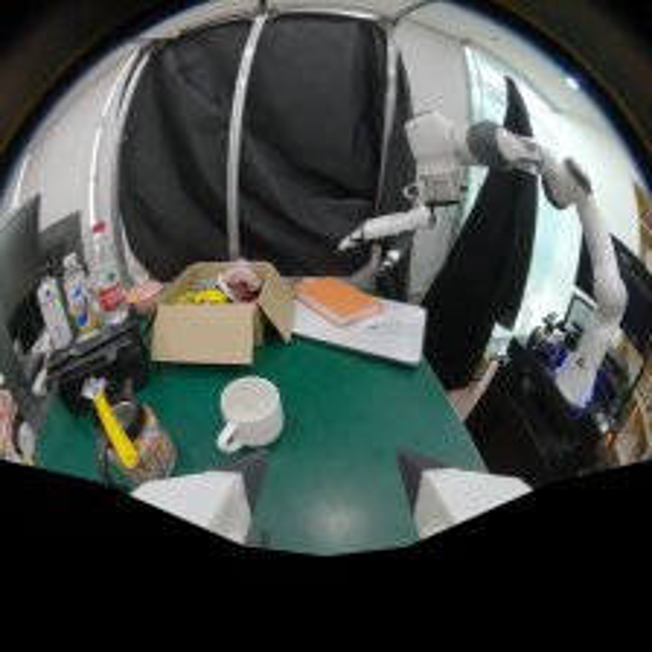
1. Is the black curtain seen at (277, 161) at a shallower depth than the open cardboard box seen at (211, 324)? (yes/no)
No.
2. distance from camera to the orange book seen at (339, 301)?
72.0 centimeters.
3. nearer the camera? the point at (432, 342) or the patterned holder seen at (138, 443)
The patterned holder seen at (138, 443).
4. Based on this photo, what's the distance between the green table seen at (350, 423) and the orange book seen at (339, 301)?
38.4 centimeters.
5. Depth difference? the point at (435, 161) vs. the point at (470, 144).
6.8 centimeters.
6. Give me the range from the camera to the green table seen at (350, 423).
42.3 centimeters.
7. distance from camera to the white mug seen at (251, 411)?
41.0 centimeters.
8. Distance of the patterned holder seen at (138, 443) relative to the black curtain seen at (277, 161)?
86.2 centimeters.
